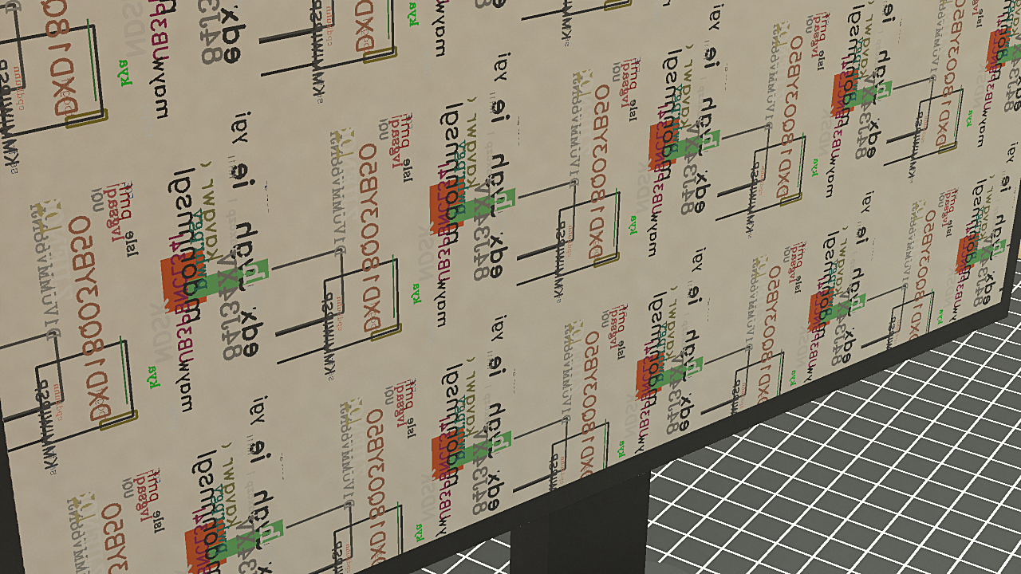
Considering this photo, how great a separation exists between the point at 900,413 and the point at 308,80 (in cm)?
58.8

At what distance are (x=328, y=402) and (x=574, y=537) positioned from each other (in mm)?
164

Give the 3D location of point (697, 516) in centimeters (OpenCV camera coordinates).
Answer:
(10.1, 12.4, 88.8)

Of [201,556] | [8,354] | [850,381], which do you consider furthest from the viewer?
[850,381]

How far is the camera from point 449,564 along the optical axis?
84.5 cm

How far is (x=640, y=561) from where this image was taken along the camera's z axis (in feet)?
2.325

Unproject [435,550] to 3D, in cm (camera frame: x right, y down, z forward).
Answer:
(-2.8, 9.8, 61.3)

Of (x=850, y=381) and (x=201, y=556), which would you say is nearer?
(x=201, y=556)

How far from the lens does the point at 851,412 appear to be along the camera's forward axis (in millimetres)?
989

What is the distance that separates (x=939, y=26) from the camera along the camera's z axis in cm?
68.5

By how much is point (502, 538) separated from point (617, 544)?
181mm

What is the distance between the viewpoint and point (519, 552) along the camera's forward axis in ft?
2.251

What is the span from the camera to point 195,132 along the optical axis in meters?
0.483

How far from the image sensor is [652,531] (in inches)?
34.44

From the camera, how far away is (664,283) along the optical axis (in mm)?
637

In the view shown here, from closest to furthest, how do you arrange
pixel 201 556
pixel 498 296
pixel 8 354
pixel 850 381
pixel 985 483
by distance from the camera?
pixel 8 354
pixel 201 556
pixel 498 296
pixel 850 381
pixel 985 483

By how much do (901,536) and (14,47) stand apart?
586mm

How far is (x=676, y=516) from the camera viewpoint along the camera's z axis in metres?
0.888

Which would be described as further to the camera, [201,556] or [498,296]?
[498,296]

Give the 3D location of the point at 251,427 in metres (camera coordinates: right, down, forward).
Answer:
(-0.085, 0.046, 0.537)

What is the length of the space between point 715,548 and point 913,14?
1.045 feet

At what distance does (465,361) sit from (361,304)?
5.6 cm
